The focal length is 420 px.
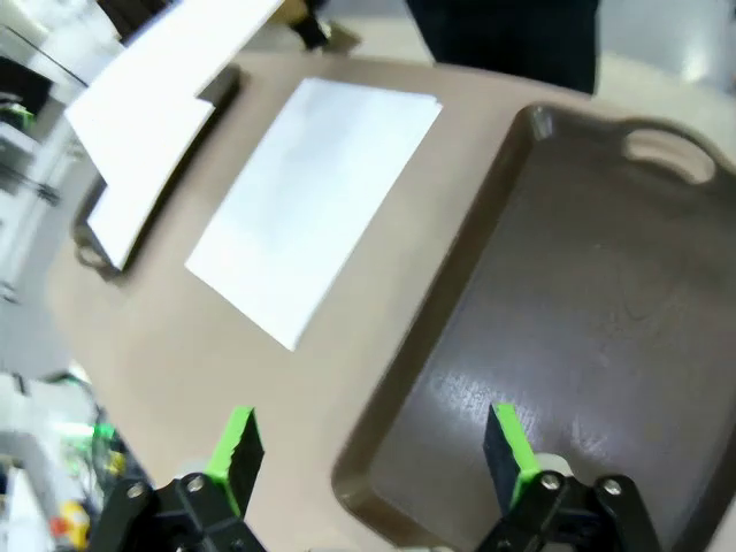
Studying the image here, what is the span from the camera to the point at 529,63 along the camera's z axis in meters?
0.576

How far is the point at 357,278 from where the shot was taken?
0.386 m

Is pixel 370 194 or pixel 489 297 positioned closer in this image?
pixel 489 297

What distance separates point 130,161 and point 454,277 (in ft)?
0.937

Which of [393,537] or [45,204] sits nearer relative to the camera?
[393,537]

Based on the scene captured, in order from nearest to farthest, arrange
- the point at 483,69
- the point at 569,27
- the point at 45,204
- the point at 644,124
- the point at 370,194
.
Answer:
1. the point at 644,124
2. the point at 370,194
3. the point at 569,27
4. the point at 483,69
5. the point at 45,204

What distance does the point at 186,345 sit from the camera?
45.6cm

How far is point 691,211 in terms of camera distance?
0.268 meters

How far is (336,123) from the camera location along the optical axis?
1.518 feet

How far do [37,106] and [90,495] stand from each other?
385.0 centimetres

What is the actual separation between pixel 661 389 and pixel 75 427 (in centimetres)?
93.8

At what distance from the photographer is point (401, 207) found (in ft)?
1.279

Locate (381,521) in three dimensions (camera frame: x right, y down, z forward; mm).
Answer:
(9, 182, 287)

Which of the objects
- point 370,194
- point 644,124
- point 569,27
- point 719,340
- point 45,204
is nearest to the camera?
point 719,340

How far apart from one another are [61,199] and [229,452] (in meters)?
4.422

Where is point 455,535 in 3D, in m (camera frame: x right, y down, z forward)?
(0.066, 0.189, 0.273)

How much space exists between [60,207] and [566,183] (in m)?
4.322

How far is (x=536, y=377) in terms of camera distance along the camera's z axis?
289 mm

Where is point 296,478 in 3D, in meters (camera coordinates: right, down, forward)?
(-0.068, 0.176, 0.349)

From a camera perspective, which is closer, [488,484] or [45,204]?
[488,484]

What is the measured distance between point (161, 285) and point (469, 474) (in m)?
0.446

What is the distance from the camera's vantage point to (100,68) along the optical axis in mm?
2975

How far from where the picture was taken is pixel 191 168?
563 mm
